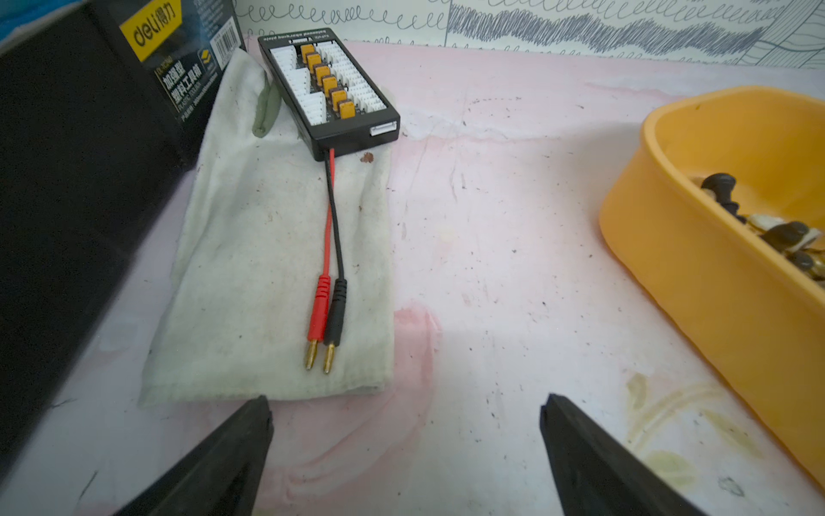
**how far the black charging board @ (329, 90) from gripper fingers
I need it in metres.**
0.214 m

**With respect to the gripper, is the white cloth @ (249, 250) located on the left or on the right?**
left

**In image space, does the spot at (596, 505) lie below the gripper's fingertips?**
yes

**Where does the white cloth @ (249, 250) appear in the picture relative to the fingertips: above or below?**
above

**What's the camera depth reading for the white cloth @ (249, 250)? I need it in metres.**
0.148 m

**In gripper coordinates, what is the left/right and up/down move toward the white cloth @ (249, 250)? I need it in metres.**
0.081 m to the left; 0.021 m up

